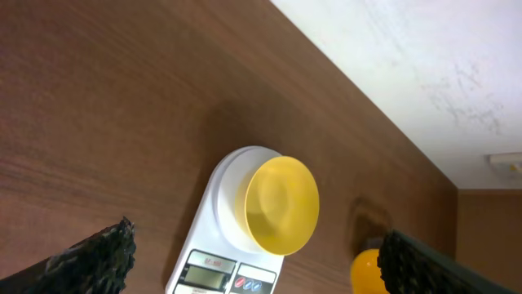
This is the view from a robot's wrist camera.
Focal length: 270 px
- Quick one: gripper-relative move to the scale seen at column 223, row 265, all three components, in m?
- 0.048 metres left; 0.211 metres down; 0.167 metres forward.
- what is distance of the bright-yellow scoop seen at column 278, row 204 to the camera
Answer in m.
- Approximately 0.376 metres.
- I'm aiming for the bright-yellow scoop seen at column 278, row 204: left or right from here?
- Right.
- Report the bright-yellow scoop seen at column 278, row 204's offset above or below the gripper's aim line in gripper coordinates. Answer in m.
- 0.166 metres down.
